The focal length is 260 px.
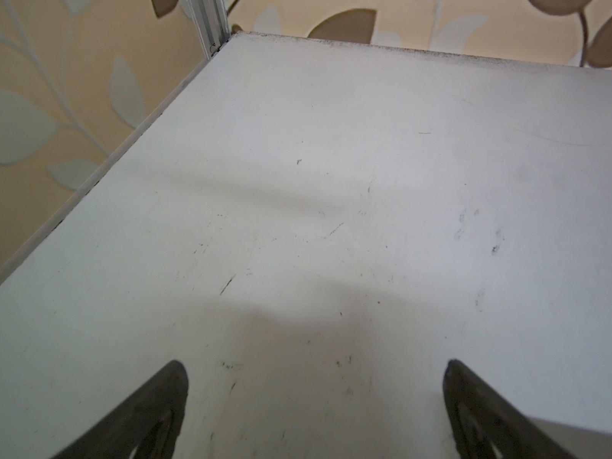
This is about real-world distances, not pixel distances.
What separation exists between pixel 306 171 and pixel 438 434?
0.597ft

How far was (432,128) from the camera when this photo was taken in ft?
0.798

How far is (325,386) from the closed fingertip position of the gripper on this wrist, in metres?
0.049

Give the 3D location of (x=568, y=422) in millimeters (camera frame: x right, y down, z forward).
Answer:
(129, 88, 119)

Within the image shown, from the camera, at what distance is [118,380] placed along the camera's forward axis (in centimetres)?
14.2

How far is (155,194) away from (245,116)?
11.4 centimetres

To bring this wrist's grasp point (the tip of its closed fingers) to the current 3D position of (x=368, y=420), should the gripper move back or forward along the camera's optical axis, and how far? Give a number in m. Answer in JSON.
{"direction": "forward", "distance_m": 0.031}

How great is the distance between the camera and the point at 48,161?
0.827ft

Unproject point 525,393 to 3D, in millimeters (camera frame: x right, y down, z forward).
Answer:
(114, 79, 127)

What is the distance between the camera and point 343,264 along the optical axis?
17.1 cm

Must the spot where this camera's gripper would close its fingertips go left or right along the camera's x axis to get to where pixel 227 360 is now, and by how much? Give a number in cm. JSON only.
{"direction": "left", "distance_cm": 4.7}

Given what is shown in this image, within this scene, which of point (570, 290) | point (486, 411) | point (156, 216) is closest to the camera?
point (486, 411)

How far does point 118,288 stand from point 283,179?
134mm

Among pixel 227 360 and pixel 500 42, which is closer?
pixel 227 360

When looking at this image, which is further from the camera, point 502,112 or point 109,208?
point 502,112

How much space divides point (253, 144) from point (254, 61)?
0.504ft

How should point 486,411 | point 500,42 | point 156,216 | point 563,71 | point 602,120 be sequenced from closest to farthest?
1. point 486,411
2. point 156,216
3. point 602,120
4. point 563,71
5. point 500,42

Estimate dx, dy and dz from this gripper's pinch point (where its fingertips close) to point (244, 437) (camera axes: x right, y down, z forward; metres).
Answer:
(-0.033, 0.043, 0.031)

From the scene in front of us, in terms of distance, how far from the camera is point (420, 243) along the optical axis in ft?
0.580

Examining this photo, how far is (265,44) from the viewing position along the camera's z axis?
1.156 feet

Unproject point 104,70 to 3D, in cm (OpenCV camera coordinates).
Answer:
(-21.5, -16.0, 28.3)

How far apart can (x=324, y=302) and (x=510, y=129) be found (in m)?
0.242

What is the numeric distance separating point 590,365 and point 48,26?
456mm

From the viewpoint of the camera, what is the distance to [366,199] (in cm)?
20.0

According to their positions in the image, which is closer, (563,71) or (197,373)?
(197,373)

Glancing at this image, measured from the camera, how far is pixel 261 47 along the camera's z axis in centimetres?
34.9

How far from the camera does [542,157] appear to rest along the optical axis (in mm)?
216
